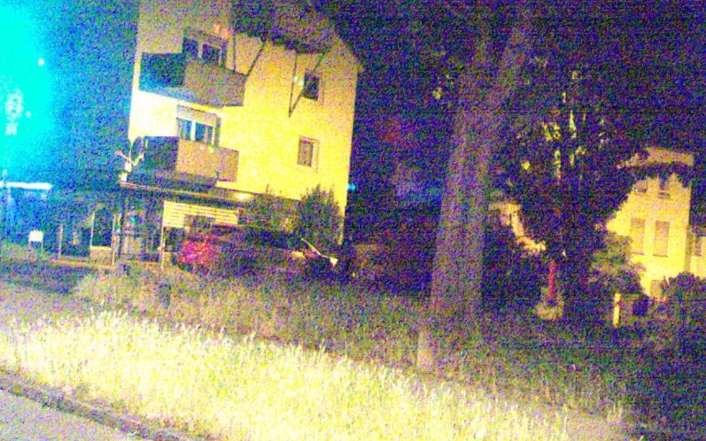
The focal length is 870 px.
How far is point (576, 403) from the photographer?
8.53 m

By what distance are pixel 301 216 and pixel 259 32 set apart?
21.9 ft

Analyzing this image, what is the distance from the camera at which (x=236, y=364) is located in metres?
8.28

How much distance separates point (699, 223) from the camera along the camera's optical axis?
4059 centimetres

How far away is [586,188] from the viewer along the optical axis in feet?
74.6

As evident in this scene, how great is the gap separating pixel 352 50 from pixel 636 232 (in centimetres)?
1533

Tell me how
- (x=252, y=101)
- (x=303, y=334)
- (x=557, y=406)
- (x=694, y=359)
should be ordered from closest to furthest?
(x=557, y=406) → (x=303, y=334) → (x=694, y=359) → (x=252, y=101)

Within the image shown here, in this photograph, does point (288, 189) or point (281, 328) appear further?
point (288, 189)

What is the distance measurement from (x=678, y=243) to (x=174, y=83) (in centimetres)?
2393

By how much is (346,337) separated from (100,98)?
23.7m

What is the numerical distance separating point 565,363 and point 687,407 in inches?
86.0

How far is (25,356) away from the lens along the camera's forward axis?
26.2 feet

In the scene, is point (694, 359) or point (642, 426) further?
point (694, 359)

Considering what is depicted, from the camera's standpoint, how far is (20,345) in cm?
832

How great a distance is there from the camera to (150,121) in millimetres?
31806

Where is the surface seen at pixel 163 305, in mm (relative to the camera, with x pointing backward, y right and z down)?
(-13042, -2600, 1161)

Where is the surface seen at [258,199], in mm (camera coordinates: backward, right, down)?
(-35724, -3557, -770)

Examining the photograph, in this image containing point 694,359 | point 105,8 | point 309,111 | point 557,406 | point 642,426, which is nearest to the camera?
point 642,426

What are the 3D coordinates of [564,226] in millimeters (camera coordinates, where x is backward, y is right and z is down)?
(-21329, 5283, 120)

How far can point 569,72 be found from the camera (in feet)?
42.2

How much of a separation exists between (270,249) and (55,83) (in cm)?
1494

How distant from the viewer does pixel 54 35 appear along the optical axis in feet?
114
